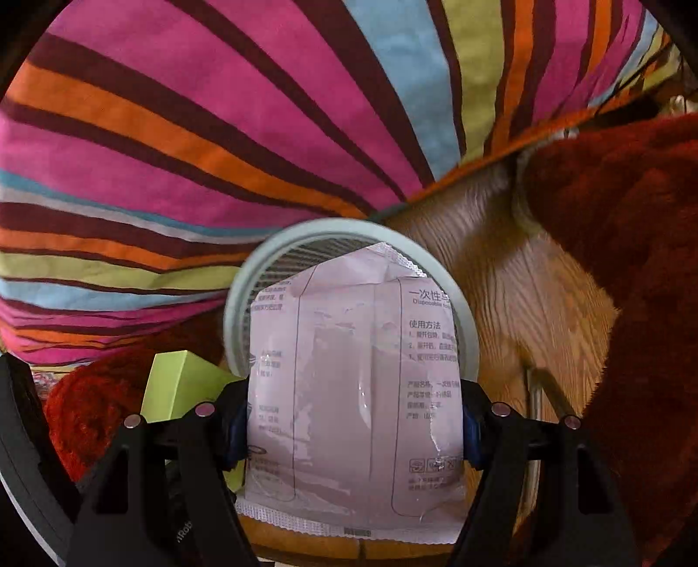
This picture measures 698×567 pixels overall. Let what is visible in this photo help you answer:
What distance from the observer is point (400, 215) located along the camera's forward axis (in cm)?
42.0

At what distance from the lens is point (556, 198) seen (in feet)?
0.60

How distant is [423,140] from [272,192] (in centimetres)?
10.9

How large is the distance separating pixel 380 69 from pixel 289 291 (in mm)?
105

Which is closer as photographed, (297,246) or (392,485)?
(392,485)

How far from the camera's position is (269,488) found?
69mm

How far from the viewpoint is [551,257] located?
36.1cm

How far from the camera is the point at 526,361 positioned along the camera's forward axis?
1.276 feet

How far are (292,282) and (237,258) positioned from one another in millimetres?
167

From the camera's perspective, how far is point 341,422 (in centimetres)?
7.4

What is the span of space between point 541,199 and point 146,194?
0.33 metres

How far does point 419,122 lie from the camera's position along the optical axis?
0.458 feet

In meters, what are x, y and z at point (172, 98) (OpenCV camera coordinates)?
(-0.066, -0.069, 0.063)

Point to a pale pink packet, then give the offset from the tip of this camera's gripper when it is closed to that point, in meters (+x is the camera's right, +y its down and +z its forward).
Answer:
(353,392), offset (-0.001, -0.004, -0.052)

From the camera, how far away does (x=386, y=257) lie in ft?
0.35

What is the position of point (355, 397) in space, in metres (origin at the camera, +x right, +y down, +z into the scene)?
(0.001, 0.034, 0.077)

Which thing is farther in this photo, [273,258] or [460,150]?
[273,258]

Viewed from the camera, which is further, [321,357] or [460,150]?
[460,150]
